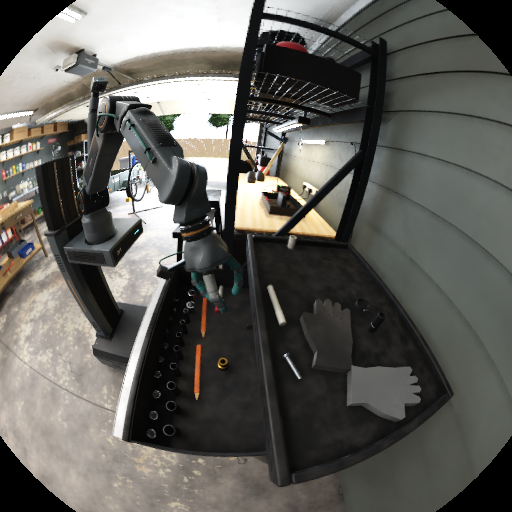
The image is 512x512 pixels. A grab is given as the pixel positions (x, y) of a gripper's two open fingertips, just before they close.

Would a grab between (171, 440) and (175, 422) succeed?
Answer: Yes

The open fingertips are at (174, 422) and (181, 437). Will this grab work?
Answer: Yes

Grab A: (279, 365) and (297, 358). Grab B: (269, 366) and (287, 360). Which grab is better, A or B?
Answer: A

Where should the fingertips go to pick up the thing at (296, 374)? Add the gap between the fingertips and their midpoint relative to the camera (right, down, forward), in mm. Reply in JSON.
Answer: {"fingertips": [[280, 371], [301, 360]], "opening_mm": 52, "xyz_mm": [71, 220, 328]}

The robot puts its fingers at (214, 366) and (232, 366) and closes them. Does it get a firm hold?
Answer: Yes

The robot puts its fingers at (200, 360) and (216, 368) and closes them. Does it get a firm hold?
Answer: No

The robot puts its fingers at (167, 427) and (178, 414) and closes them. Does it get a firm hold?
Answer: No

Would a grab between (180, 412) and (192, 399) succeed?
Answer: No

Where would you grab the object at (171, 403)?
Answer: [[169, 414], [180, 401]]

